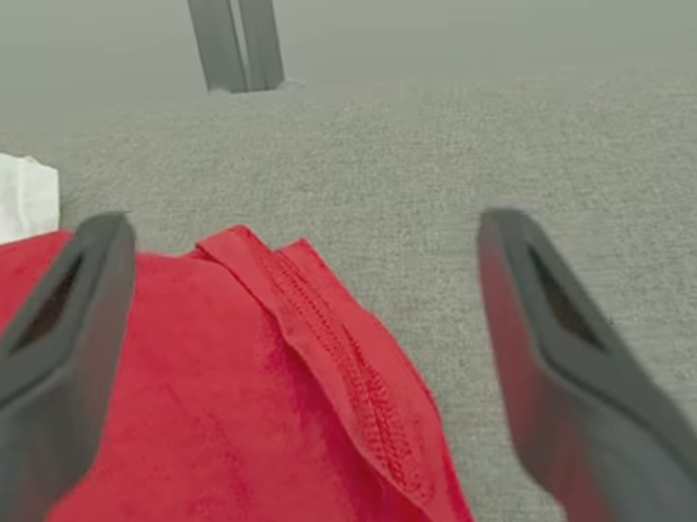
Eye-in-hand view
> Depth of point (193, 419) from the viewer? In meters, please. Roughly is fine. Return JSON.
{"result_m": 0.24}
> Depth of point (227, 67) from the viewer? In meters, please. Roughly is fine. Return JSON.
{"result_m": 0.78}
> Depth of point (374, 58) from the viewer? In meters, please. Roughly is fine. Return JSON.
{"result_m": 0.76}
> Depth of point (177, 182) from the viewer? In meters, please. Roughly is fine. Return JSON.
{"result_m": 0.39}
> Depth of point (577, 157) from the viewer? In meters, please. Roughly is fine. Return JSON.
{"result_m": 0.37}
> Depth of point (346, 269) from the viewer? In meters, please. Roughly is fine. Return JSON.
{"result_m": 0.32}
